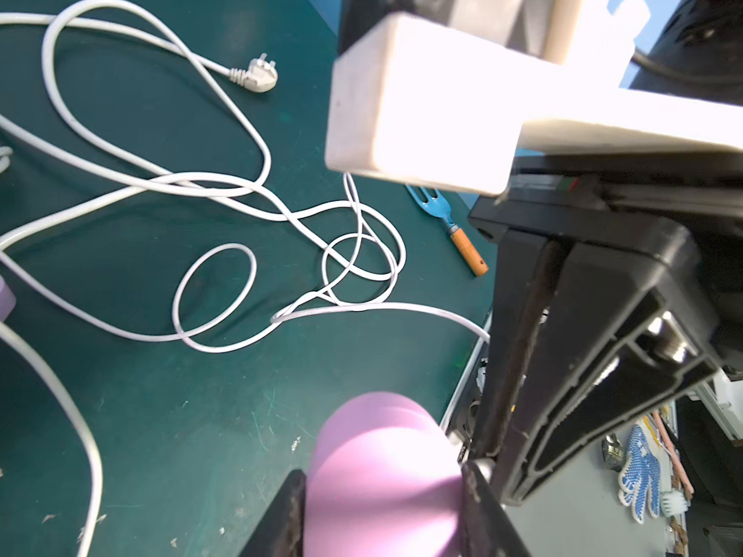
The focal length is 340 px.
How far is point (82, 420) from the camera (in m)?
0.227
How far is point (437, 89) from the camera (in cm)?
5.0
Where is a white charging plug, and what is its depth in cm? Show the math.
Position in the image: (259, 78)
Edge pixels: (239, 85), (274, 67)
Size in the image = √((274 − 239)² + (85 − 67)²) = 39 px
Physical size ≈ 4.7 cm
Depth = focal length × physical size / size in the image = 340 × 4.7 / 39 = 41.0 cm
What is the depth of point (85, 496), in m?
0.217
